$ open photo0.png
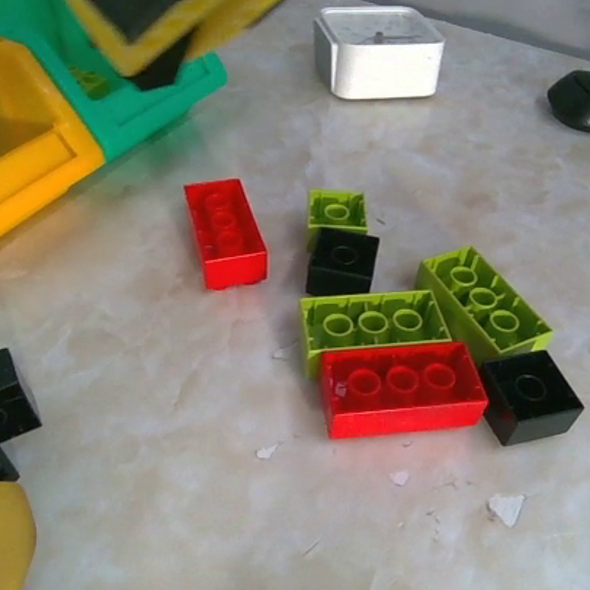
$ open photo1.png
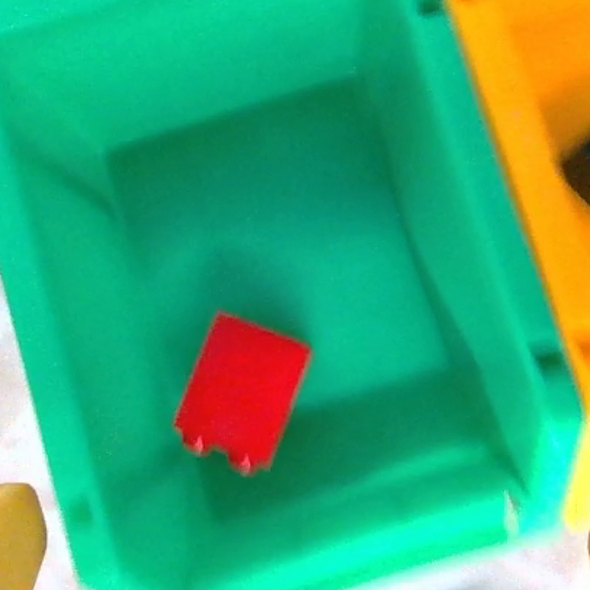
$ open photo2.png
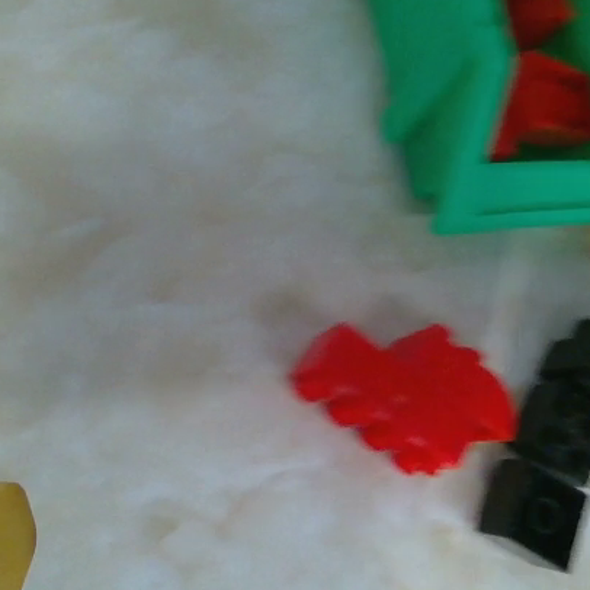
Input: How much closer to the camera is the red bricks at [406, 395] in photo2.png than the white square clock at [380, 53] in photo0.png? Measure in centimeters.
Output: 21.4 cm
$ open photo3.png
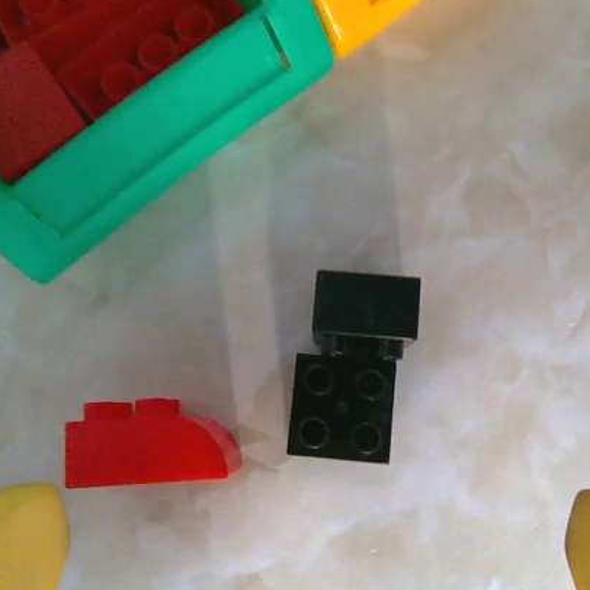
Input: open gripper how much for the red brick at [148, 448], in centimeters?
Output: 2.5 cm
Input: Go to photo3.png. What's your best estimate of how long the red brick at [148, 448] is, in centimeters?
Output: 5.0 cm
